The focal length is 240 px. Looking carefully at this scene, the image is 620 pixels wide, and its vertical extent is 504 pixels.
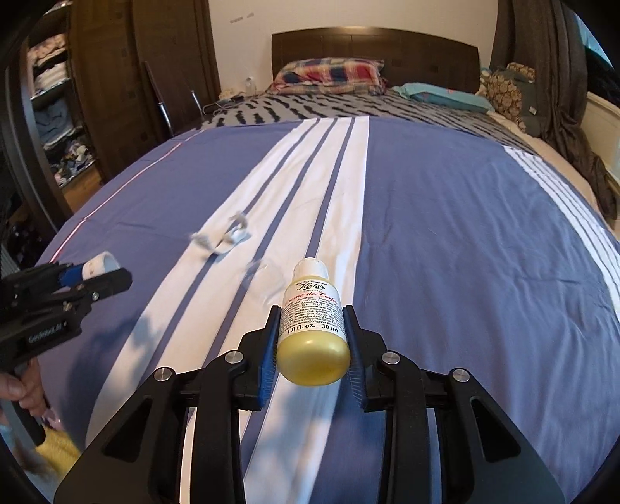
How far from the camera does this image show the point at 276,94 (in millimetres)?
1151

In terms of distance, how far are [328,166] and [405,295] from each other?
0.268m

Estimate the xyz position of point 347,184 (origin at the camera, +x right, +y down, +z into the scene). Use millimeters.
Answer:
(55, -100, 328)

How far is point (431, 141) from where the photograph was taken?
0.466m

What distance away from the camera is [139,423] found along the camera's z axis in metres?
0.041

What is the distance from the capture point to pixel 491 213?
0.265 metres

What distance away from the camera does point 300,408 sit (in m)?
0.133

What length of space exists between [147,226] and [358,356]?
365 mm

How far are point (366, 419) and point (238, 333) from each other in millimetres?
117

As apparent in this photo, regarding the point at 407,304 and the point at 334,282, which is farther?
the point at 334,282

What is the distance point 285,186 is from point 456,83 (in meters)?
1.613

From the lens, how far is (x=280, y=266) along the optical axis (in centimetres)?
22.9

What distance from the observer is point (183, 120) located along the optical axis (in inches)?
49.41

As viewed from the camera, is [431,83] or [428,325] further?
[431,83]

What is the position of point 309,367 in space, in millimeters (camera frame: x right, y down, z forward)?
(0, 43, 86)

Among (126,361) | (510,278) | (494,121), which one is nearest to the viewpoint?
(126,361)

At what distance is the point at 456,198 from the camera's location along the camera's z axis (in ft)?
0.954
